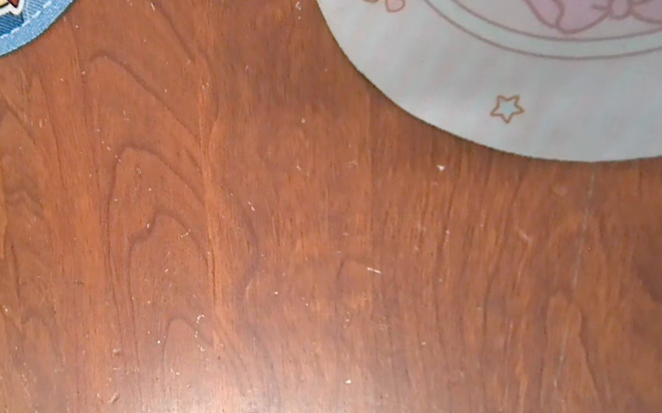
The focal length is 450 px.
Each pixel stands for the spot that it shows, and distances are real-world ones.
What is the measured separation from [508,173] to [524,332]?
0.163 feet

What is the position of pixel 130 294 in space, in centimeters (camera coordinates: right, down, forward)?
(-9.0, 3.7, 18.8)

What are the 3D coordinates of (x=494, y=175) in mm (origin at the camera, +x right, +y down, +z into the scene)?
(49, -9, 169)

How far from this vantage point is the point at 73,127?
0.183 meters

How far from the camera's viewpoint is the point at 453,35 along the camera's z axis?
16.4 centimetres

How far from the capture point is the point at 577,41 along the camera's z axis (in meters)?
0.162

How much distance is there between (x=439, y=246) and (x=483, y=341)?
0.034 m

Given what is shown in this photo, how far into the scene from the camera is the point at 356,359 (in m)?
0.180

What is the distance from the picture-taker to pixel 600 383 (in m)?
0.172

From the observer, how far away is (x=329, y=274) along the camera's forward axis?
6.99 inches

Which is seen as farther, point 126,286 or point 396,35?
point 126,286

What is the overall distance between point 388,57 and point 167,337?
0.448ft

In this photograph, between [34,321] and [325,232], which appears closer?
[325,232]

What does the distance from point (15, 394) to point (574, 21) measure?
279 mm

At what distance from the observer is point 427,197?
0.562 feet

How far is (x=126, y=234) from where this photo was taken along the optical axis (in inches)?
7.31

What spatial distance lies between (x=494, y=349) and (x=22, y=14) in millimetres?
229

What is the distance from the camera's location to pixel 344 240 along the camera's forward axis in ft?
0.576

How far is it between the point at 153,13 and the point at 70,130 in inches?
2.40

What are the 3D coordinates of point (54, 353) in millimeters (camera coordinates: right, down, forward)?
(-138, 69, 197)
